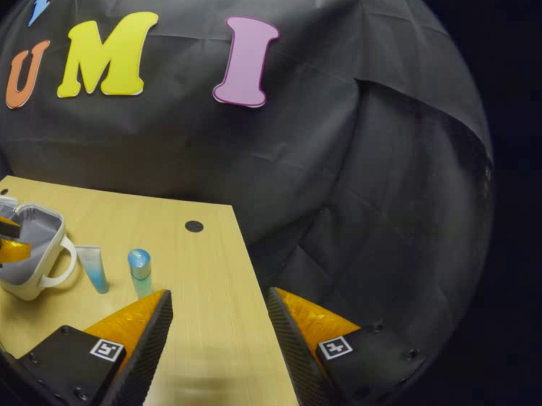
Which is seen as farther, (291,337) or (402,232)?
(402,232)

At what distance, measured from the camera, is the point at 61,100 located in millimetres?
451

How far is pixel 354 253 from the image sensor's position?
0.83 meters

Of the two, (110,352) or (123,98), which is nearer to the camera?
(110,352)

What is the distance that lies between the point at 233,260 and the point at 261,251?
0.46 metres

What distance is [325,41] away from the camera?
2.037 feet

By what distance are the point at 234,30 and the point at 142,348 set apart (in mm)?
788

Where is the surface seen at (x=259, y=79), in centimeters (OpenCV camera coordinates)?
(-1.3, -42.2, 63.0)

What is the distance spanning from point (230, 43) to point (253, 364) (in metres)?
0.88

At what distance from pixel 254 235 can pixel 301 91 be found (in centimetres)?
64.2

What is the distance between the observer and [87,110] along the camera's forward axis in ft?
1.66

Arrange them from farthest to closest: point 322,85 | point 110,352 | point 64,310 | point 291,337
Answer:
point 322,85 > point 64,310 > point 291,337 > point 110,352

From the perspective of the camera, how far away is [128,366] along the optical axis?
52 mm

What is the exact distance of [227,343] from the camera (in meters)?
0.34

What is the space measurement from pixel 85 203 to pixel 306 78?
2.769 ft

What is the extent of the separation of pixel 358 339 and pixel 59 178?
0.93 meters

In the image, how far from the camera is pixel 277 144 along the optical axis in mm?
771

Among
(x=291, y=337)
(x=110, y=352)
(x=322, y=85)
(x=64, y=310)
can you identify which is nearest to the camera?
(x=110, y=352)

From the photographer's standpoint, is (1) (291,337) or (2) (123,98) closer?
(1) (291,337)

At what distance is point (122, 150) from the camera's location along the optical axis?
2.029 feet

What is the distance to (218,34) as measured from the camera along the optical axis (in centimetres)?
51.3

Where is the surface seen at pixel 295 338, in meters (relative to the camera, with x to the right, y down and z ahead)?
(0.015, 0.067, 0.089)

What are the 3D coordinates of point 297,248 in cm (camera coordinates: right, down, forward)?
(12.8, 23.1, 106.3)
